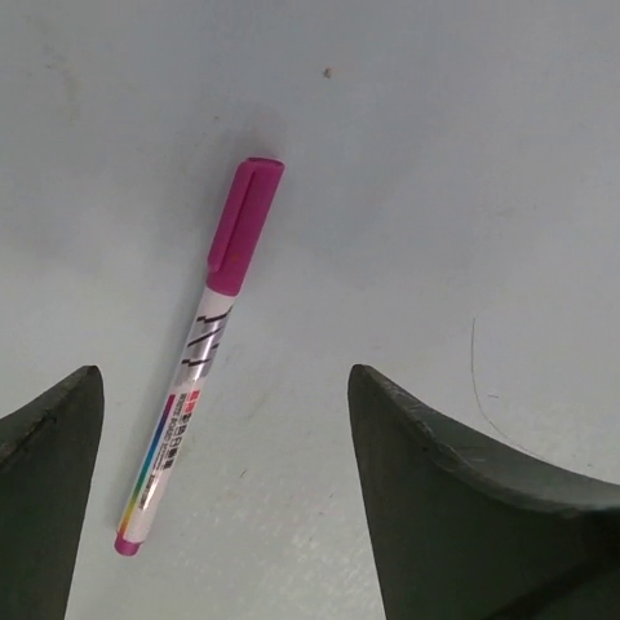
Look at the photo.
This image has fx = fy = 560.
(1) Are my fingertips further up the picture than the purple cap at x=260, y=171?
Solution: No.
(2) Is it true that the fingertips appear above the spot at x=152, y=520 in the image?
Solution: Yes.
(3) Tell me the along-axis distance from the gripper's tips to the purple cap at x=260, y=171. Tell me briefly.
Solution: About 5.0 centimetres.
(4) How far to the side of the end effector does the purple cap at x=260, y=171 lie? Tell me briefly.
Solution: Approximately 1.0 centimetres to the right.
